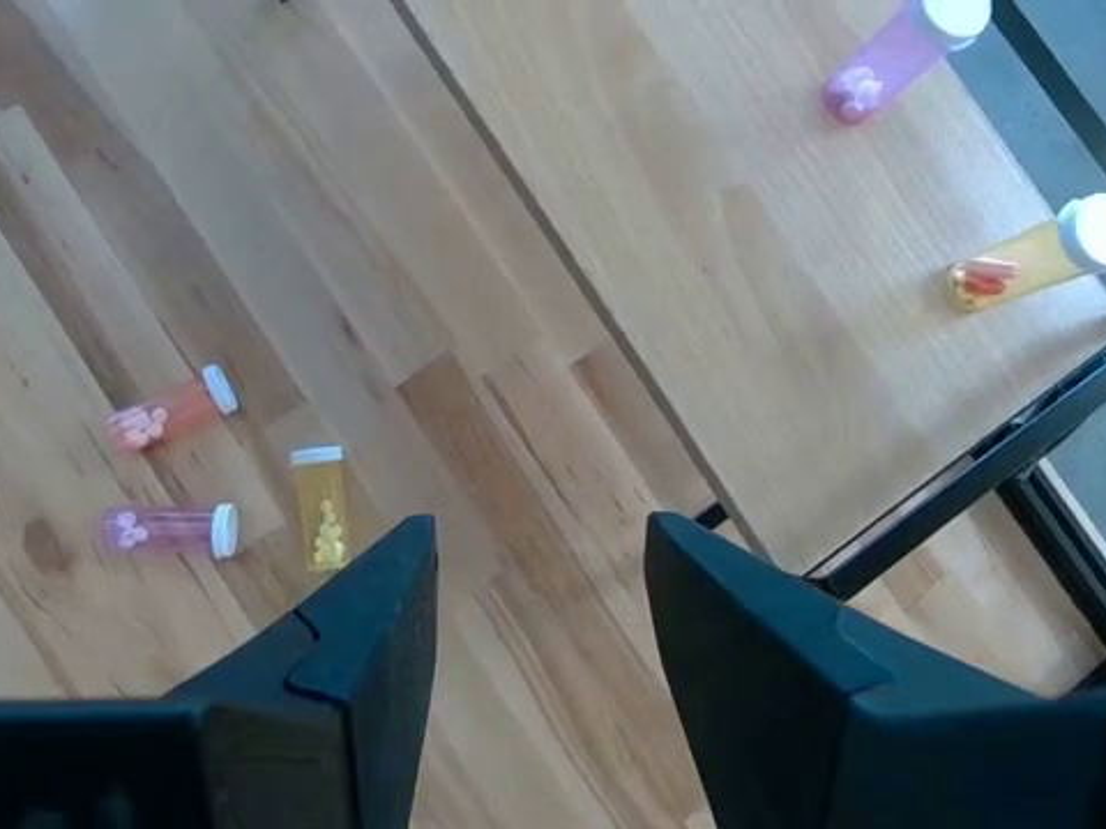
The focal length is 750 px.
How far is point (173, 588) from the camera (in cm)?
38.7
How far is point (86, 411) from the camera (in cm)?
39.3
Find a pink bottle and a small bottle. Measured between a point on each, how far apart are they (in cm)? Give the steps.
Pink bottle: pixel (141, 528), depth ~ 38.8 cm
Small bottle: pixel (1079, 242), depth ~ 24.7 cm
Offset in the image plane ~ 39.5 cm
Depth offset = 38.8 - 24.7 = 14.1 cm
Straight-line distance = sqrt(offset in the image plane**2 + depth offset**2) = sqrt(39.5**2 + 14.1**2) = 41.9 cm
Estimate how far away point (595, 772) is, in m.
0.408
